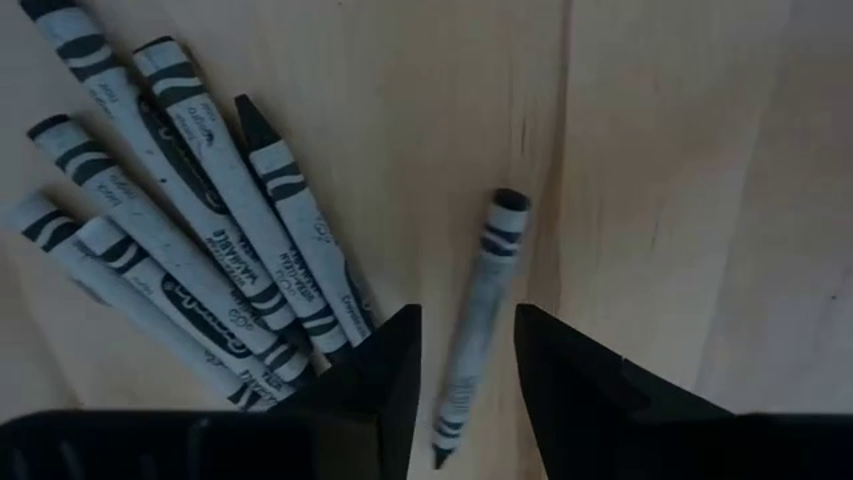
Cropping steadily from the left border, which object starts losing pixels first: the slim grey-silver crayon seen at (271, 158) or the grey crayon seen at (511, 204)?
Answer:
the slim grey-silver crayon
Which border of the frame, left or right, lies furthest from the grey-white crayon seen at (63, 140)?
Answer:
right
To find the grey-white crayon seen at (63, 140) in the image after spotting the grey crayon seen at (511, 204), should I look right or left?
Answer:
left
